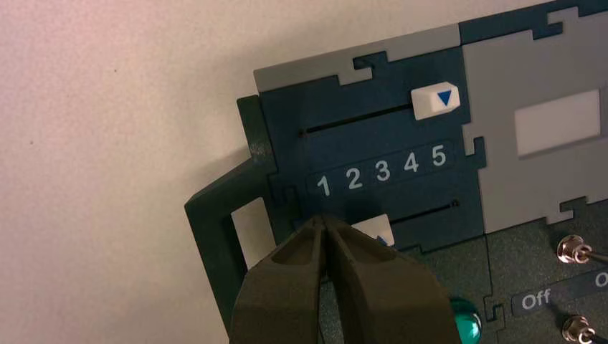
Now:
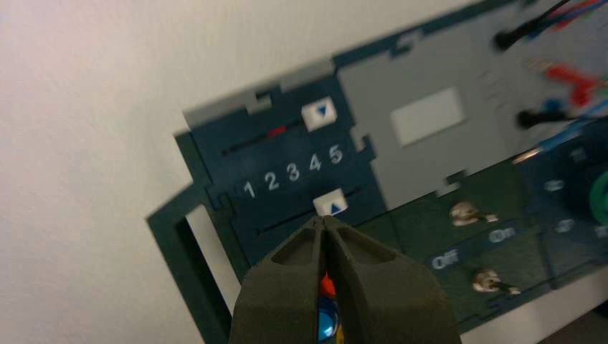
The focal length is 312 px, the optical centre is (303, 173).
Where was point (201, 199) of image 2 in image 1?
[260, 190]
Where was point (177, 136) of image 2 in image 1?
[242, 102]
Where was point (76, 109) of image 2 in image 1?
[95, 45]
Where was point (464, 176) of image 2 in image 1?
[582, 204]
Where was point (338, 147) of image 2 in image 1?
[442, 148]
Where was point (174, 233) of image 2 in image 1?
[219, 231]
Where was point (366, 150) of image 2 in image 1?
[475, 155]
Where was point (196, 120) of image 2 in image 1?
[270, 86]
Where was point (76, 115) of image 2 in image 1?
[95, 53]
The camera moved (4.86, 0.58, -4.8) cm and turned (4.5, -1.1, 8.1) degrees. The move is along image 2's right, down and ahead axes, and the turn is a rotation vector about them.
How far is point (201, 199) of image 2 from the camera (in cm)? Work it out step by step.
Match in image 1: (260, 190)
Lens distortion: small
Without the rotation = (260, 190) rotated by (-4.5, 1.1, -8.1) degrees = (270, 220)
Shift in x = 270 − 201 = 69 px
Pixels from centre = 270 − 303 = -33 px
Depth = (focal length × move right − pixels from centre × move ahead) ÷ shift = (312 × 4.86 − (-33) × (-4.8)) ÷ 69 = (1516.32 − 158.4) ÷ 69 = 1357.92 ÷ 69 = 19.7 cm
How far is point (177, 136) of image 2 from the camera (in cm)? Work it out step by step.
Match in image 1: (242, 102)
Lens distortion: small
Without the rotation = (242, 102) rotated by (-4.5, 1.1, -8.1) degrees = (241, 136)
Shift in x = 241 − 177 = 64 px
Pixels from centre = 241 − 303 = -62 px
Depth = (focal length × move right − pixels from centre × move ahead) ÷ shift = (312 × 4.86 − (-62) × (-4.8)) ÷ 64 = (1516.32 − 297.6) ÷ 64 = 1218.72 ÷ 64 = 19.0 cm
